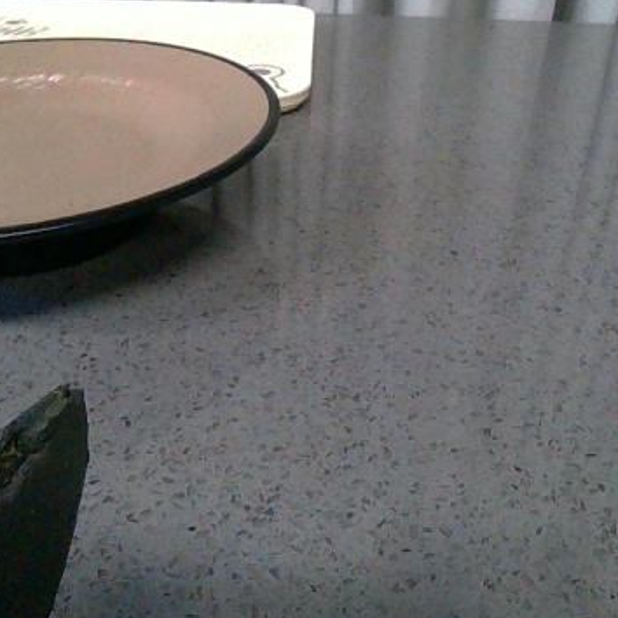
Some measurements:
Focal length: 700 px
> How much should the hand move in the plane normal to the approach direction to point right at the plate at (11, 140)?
Left 149mm / down 52mm.
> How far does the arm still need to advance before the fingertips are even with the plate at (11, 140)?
244mm.
